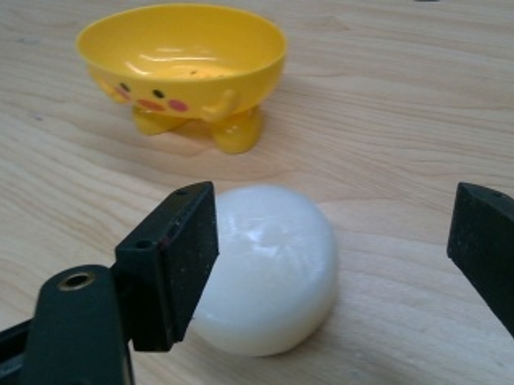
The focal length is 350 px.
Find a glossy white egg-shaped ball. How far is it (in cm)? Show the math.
Pixel: (275, 268)
Edges: (254, 355), (288, 189)
Size in the image = √((288 − 254)² + (355 − 189)²) = 169 px
Real size ≈ 6.5 cm
Depth = focal length × real size / size in the image = 350 × 6.5 / 169 = 13.5 cm
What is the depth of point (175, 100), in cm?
17.7
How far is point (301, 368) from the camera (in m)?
0.14
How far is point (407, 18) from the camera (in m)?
0.30
